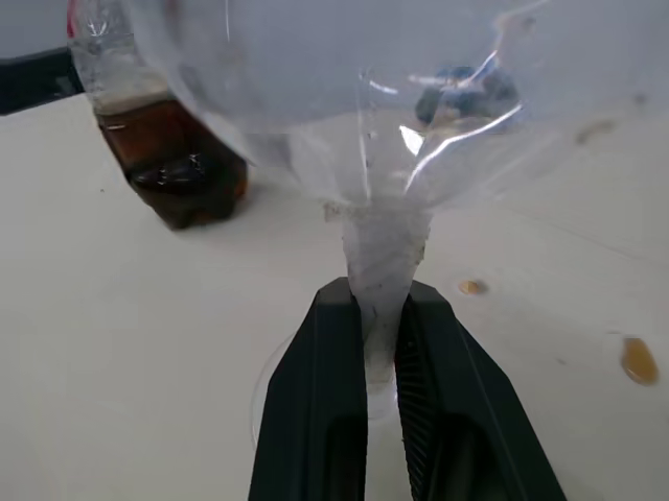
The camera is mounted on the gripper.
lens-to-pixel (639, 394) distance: 16 cm
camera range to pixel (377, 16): 8 cm
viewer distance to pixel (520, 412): 6 cm
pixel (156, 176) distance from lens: 23 cm
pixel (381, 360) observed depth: 9 cm
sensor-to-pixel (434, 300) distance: 8 cm
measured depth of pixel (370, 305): 8 cm
